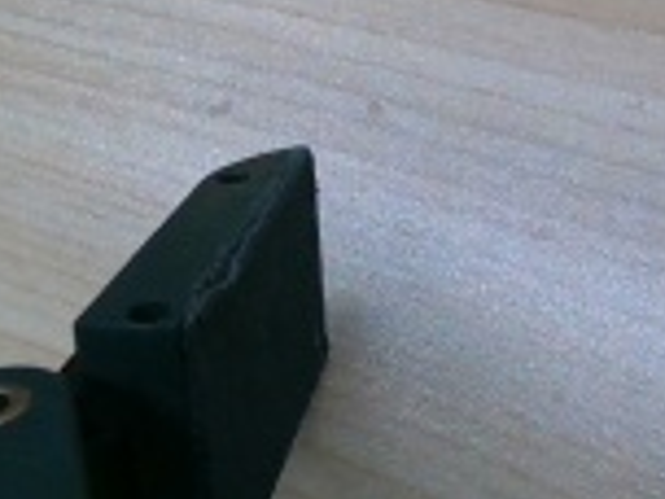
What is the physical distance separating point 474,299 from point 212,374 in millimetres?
45

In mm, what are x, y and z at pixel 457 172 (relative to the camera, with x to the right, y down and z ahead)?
(15, -9, 116)

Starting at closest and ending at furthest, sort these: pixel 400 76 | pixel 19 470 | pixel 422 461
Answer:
pixel 19 470, pixel 422 461, pixel 400 76

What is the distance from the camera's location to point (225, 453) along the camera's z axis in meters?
0.072

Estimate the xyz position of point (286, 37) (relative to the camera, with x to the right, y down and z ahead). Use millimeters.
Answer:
(-6, -28, 129)

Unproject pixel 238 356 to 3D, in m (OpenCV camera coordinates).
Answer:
(-0.007, 0.008, 0.074)

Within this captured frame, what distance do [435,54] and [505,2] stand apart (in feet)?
0.042

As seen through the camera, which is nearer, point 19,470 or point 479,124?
point 19,470

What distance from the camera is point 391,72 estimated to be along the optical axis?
4.87 inches

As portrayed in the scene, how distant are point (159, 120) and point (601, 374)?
0.209ft

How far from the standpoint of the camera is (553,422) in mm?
101

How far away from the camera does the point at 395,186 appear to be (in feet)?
0.381

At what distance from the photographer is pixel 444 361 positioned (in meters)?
0.106

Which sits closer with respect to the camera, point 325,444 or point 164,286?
point 164,286

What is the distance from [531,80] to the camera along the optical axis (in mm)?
119

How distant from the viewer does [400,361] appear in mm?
107

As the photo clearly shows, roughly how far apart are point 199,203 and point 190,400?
0.021 m

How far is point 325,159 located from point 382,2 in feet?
0.083

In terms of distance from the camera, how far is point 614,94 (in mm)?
116

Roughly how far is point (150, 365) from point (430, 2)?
0.253ft

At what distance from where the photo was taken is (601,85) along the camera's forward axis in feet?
0.385

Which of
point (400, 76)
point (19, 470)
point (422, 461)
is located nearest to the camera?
point (19, 470)
